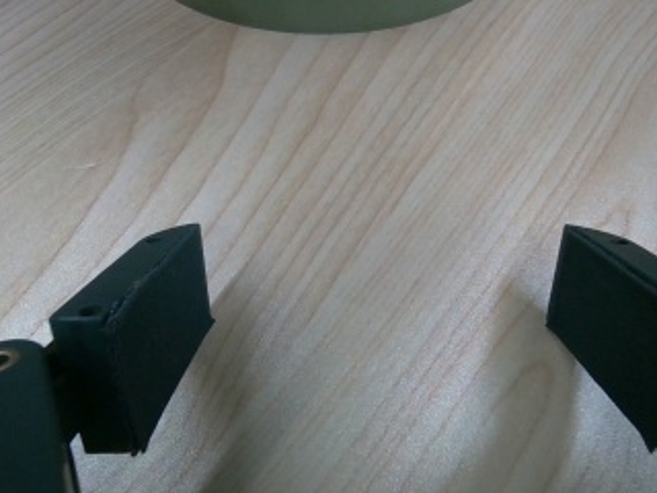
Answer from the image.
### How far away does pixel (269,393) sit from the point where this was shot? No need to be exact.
approximately 9 cm

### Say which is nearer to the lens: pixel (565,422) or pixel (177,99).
pixel (565,422)

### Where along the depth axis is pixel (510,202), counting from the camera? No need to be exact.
approximately 11 cm

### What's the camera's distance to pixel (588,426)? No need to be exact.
approximately 9 cm

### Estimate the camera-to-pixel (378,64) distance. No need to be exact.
approximately 14 cm

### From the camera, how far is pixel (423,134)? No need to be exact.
approximately 12 cm

